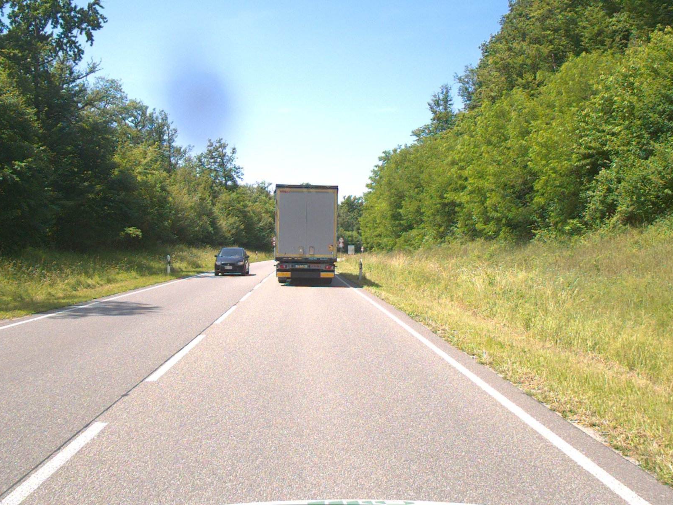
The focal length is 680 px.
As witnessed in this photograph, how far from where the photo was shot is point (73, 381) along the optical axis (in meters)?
7.69

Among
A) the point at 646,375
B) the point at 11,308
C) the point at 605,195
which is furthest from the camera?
the point at 605,195

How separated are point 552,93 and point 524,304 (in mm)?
18270

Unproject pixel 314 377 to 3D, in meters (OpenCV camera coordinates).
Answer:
(-0.26, 1.42, 8.10)

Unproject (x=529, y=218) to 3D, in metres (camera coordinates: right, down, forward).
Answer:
(7.96, -1.34, 28.14)

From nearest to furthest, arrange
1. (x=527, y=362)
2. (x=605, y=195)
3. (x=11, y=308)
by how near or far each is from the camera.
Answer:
1. (x=527, y=362)
2. (x=11, y=308)
3. (x=605, y=195)

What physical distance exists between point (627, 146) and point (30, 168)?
2311 cm

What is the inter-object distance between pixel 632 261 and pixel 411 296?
7003 millimetres

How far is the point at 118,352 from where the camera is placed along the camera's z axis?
9771mm

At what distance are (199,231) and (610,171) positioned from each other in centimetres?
5998

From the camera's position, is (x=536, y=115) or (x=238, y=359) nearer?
(x=238, y=359)

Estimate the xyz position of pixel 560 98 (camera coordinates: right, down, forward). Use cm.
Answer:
(870, -570, 2656)

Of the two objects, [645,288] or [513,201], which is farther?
[513,201]

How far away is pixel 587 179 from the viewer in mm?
23981

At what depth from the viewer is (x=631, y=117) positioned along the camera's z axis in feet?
72.6

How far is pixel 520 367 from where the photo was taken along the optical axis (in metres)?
8.83

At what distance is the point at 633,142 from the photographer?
21.2 meters

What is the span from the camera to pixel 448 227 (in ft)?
150

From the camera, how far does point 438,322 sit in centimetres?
1429

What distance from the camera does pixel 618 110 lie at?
23.4 m

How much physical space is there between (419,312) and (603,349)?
6.43 metres

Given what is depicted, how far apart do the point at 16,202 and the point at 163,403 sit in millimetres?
24155

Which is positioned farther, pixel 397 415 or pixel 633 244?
pixel 633 244
